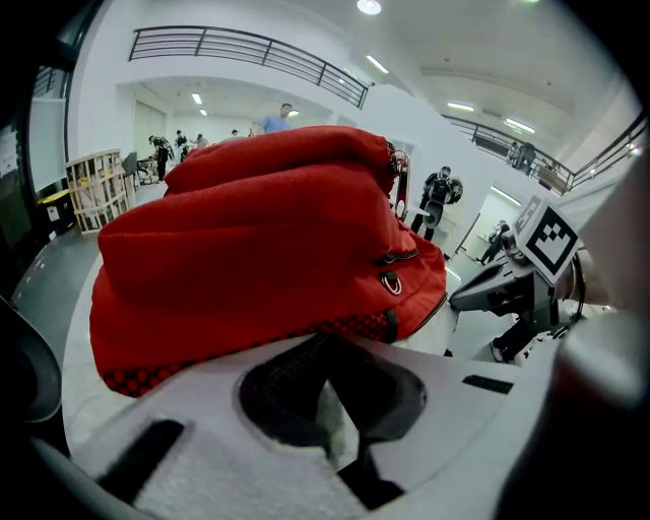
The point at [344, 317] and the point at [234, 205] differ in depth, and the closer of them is the point at [234, 205].
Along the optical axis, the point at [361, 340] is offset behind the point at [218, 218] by 2.6 cm.
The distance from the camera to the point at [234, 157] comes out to 6.9 cm.
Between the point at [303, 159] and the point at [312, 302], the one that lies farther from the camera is the point at [312, 302].
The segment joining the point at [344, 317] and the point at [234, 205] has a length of 9.9 cm.
